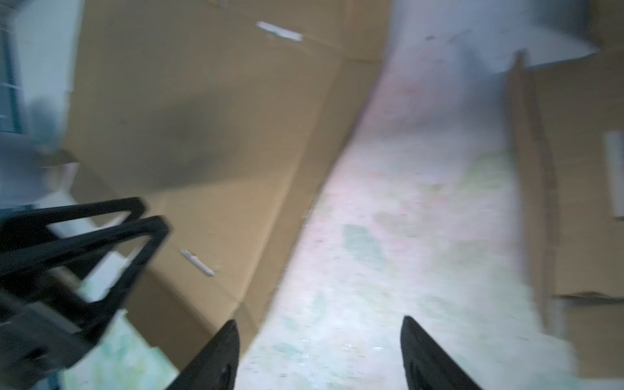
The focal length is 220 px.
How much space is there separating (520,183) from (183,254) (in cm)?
36.7

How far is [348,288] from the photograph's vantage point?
0.22 meters

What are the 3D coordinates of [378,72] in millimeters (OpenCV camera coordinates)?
(54, -110, 196)

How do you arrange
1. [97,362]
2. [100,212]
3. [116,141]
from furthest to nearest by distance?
[97,362]
[116,141]
[100,212]

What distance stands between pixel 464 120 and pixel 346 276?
0.540ft

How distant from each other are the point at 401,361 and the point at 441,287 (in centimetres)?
7.9

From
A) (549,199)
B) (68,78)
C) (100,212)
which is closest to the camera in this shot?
(549,199)

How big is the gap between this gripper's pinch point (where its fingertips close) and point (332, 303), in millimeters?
142

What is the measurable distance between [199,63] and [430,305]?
1.149ft

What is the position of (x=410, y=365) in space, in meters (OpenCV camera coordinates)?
(0.035, 0.056, 0.082)

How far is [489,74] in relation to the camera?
169 millimetres

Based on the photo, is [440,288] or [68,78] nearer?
[440,288]

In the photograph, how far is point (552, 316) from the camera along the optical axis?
166 mm

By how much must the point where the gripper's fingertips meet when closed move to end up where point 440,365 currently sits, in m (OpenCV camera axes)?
(0.039, -0.004, -0.027)

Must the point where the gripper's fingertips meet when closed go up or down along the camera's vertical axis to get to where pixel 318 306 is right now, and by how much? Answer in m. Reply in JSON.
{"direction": "down", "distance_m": 0.051}

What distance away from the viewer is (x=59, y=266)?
12.3 centimetres

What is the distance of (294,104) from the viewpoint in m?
0.23

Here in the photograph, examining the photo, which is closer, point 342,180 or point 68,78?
point 342,180

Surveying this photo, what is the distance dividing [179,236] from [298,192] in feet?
0.61

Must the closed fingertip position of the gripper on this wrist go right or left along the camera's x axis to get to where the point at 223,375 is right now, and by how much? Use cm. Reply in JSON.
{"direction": "left", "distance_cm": 3.2}

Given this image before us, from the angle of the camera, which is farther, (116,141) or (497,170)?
(116,141)

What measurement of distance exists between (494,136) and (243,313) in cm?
30.3

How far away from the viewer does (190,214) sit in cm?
28.6

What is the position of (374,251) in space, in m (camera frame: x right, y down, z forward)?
(0.054, 0.042, 0.209)

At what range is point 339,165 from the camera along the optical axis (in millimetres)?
214

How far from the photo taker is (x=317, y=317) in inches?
9.24

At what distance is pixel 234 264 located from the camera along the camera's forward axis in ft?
0.88
